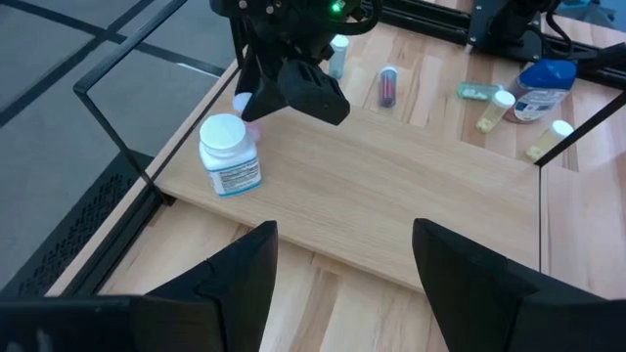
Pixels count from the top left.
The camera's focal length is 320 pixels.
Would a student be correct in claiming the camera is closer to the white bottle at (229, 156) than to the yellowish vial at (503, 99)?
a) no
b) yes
b) yes
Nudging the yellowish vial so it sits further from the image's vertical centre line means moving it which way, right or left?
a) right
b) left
a) right
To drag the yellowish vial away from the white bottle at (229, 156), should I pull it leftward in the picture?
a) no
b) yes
a) no
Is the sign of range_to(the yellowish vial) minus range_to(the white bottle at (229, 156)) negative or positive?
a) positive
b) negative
a) positive
